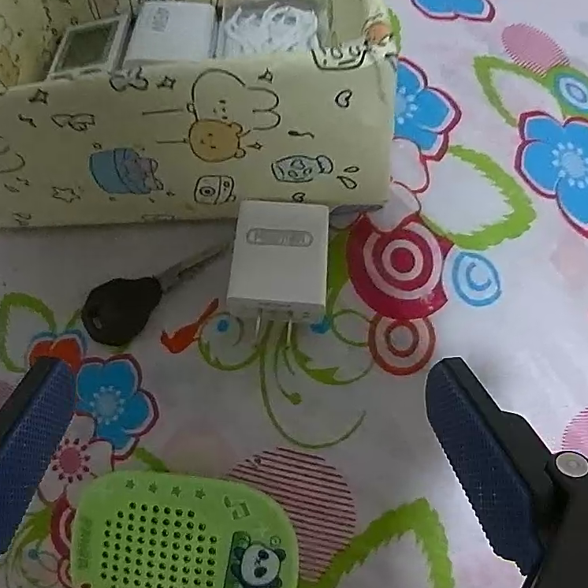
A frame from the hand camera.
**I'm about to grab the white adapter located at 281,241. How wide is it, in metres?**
0.038 m

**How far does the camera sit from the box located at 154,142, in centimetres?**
17.2 cm

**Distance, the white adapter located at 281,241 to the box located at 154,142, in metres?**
0.066 m

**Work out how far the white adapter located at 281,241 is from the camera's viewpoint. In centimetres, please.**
19.9 cm

